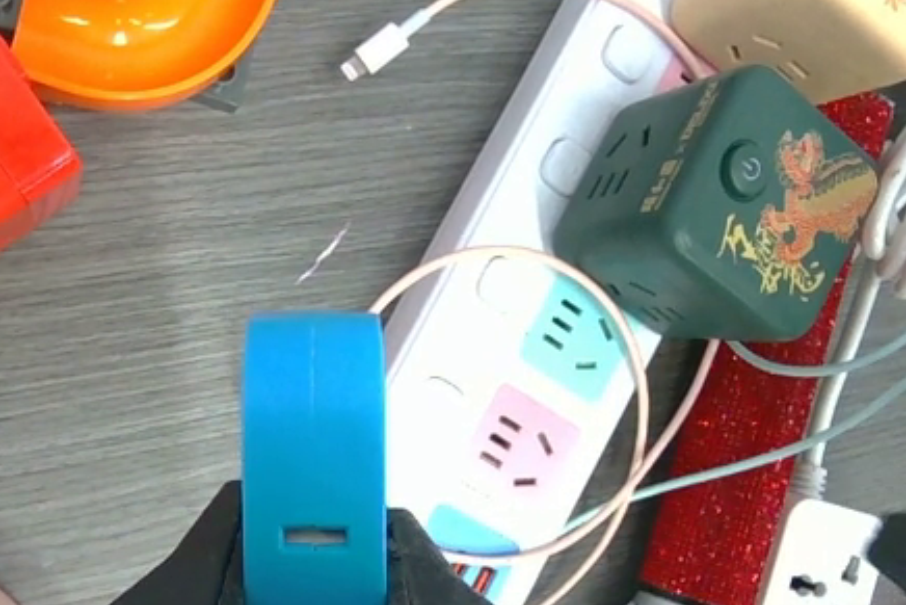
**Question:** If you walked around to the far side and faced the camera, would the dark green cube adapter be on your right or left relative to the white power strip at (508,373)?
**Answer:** Left.

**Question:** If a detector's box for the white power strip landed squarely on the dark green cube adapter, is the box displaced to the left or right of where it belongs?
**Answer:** Right.

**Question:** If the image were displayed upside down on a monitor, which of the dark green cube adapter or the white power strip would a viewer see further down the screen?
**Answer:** The dark green cube adapter.

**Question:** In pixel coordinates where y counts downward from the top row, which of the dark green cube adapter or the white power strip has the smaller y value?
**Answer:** The dark green cube adapter.

